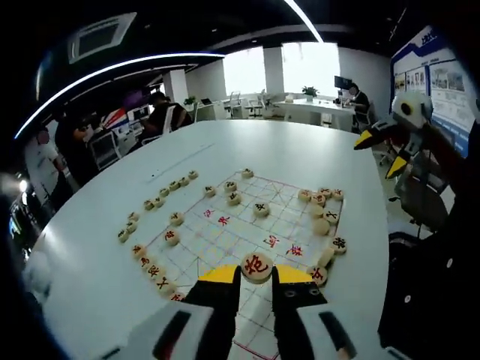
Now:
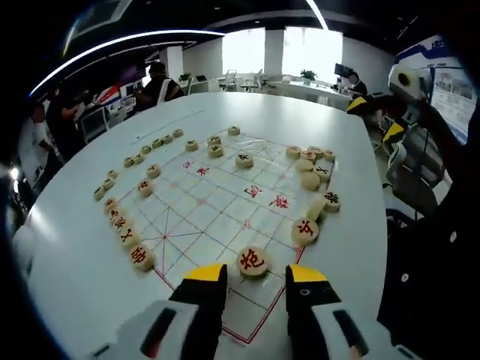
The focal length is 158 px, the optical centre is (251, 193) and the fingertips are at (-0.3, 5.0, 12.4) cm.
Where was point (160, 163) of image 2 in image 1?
[182, 210]
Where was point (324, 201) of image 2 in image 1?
[332, 249]
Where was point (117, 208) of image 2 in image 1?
[147, 256]
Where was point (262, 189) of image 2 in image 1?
[279, 238]
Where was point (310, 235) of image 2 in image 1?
[320, 279]
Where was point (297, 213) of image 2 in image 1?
[310, 260]
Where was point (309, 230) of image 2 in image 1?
[319, 276]
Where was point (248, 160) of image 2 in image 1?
[265, 210]
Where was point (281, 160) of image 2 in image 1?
[294, 205]
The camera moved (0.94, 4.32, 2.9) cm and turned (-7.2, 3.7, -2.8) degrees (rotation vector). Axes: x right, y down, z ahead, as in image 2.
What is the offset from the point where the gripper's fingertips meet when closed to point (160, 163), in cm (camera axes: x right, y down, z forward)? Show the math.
Same point in image 1: (182, 210)
Lens distortion: too large to triangulate
Depth by eye ≈ 24.7 cm
Right of the camera ≈ -16.3 cm
Down from the camera ≈ -5.5 cm
Offset = (right, down, depth) - fingertips = (-16.3, -5.5, 24.7) - (-0.3, 5.0, 12.4) = (-16.0, -10.5, 12.3) cm
Would the fingertips close on that exact spot? no
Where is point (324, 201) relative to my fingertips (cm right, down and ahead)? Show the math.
Same point in image 1: (332, 249)
Lens distortion: too large to triangulate
Depth by eye ≈ 14.6 cm
Right of the camera ≈ 7.3 cm
Down from the camera ≈ 0.8 cm
Offset = (right, down, depth) - fingertips = (7.3, 0.8, 14.6) - (-0.3, 5.0, 12.4) = (7.6, -4.2, 2.2) cm
Would the fingertips close on that exact spot? no
